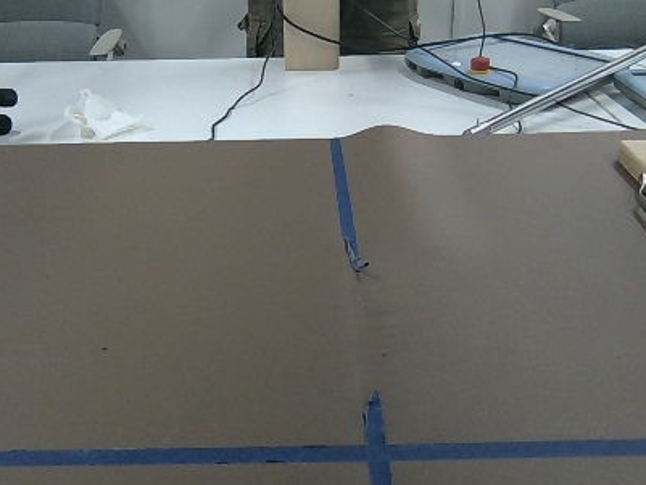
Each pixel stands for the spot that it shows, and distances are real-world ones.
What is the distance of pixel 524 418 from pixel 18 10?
218.6 centimetres

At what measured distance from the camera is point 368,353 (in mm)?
414

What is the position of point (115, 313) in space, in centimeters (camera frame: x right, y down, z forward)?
(-12.5, 4.2, 44.8)

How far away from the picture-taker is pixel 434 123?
3.388ft

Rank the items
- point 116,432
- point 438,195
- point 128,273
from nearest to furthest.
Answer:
1. point 116,432
2. point 128,273
3. point 438,195

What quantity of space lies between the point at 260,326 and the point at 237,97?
765mm

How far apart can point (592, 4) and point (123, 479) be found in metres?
2.361

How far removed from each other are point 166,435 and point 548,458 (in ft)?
0.576

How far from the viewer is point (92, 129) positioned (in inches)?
39.17

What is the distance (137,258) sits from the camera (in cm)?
50.5

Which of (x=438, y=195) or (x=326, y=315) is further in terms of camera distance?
(x=438, y=195)

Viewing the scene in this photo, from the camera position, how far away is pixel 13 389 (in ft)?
1.271

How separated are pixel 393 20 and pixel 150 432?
140.8 cm

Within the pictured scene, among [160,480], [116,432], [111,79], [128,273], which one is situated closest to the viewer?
[160,480]

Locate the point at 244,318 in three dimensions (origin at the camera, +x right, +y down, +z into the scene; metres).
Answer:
(-0.047, 0.044, 0.443)

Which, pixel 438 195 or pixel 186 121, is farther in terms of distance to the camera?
pixel 186 121

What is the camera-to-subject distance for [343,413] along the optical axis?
37.3cm

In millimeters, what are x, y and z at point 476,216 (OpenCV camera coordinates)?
(112, -19, 555)

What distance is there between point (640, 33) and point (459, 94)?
149.5 centimetres

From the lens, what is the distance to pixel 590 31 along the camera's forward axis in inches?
91.23

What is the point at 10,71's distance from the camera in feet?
4.226

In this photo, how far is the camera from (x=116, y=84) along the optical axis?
1212 millimetres

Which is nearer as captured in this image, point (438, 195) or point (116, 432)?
point (116, 432)
